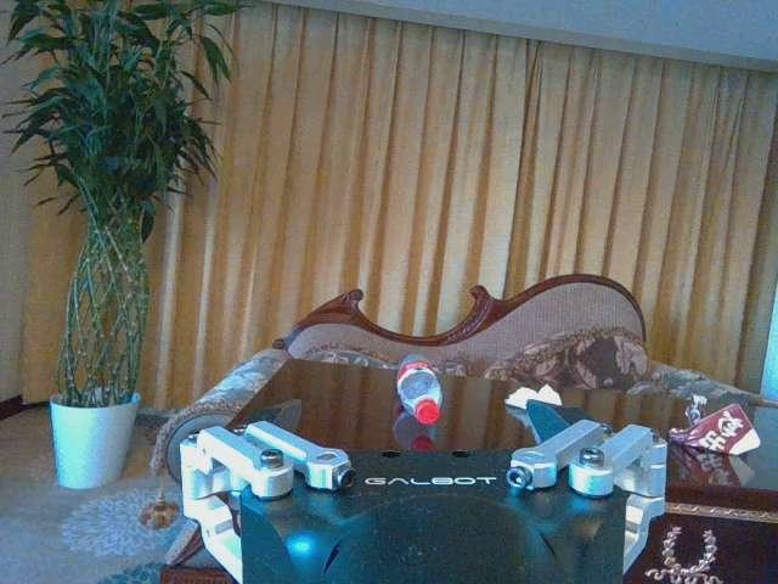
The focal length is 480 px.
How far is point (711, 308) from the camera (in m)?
2.853
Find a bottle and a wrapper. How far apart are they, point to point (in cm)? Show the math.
Bottle: at (421, 386), depth ≈ 70.9 cm
Wrapper: at (717, 432), depth ≈ 70.2 cm
Gap in the image plane ≈ 44.3 cm
Depth gap = 70.9 − 70.2 = 0.7 cm
Straight-line distance = √(gap in the image plane² + depth gap²) = √(44.3² + 0.7²) = 44.3 cm
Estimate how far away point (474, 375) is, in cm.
201.8
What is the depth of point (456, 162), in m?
2.680
